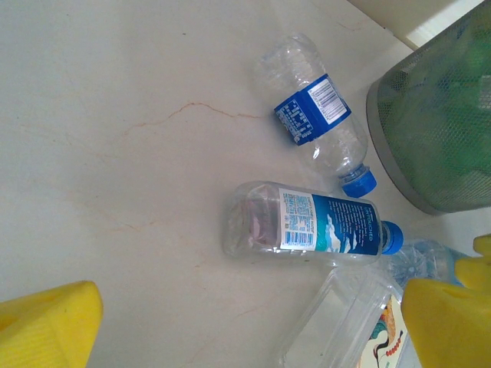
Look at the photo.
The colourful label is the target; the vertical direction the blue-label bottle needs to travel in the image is down.
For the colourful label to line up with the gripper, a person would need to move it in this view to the left.
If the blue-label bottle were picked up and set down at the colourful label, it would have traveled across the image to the right.
